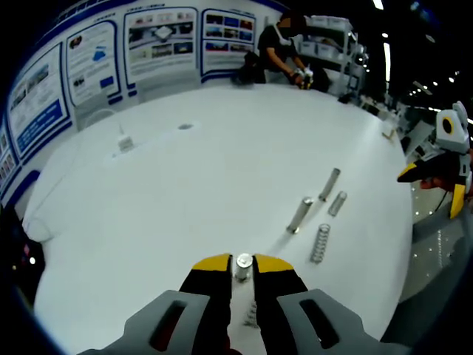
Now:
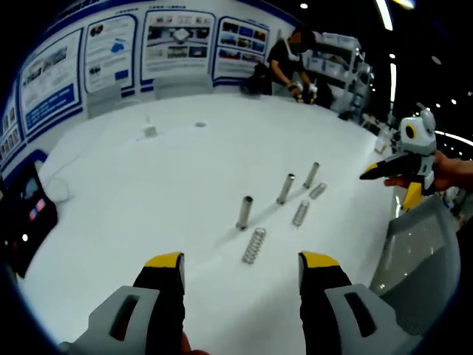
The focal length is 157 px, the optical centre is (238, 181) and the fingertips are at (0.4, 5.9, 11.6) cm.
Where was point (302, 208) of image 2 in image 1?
[321, 234]
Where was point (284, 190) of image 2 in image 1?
[298, 216]
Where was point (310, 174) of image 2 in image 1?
[328, 183]
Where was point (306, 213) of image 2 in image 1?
[327, 242]
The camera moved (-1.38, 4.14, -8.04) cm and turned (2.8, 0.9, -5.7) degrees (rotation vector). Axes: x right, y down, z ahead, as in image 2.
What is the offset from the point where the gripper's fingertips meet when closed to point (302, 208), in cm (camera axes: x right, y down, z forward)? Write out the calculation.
Match in image 1: (321, 234)
Lens distortion: too large to triangulate
Depth by eye: about 24.7 cm
Right of the camera: about 10.7 cm
Down from the camera: about 4.6 cm
From the fingertips = (right, down, depth) - fingertips = (10.7, 4.6, 24.7) - (0.4, 5.9, 11.6) = (10.3, -1.3, 13.1) cm
Would closing now pinch that exact spot? no
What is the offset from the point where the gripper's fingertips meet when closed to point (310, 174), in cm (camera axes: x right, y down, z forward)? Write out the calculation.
Match in image 1: (328, 183)
Lens distortion: too large to triangulate
Depth by eye: about 28.4 cm
Right of the camera: about 14.0 cm
Down from the camera: about -1.4 cm
From the fingertips = (right, down, depth) - fingertips = (14.0, -1.4, 28.4) - (0.4, 5.9, 11.6) = (13.6, -7.3, 16.8) cm
Would closing now pinch that exact spot? no
